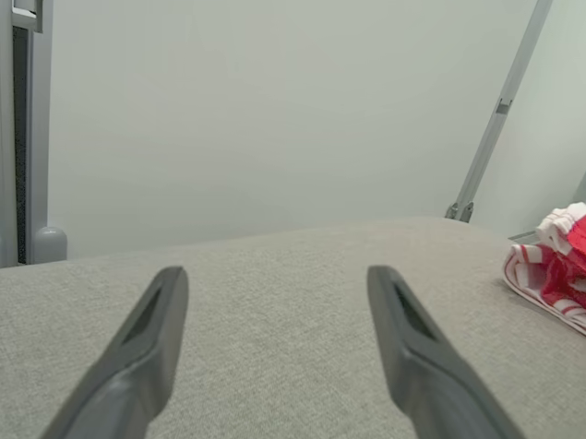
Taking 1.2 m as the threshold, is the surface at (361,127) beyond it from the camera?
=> No
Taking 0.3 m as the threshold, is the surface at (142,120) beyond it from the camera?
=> Yes
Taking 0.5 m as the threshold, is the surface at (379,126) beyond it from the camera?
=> Yes
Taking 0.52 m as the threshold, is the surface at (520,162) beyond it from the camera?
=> Yes
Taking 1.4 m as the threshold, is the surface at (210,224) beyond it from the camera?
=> No
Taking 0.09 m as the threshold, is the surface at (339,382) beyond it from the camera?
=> Yes
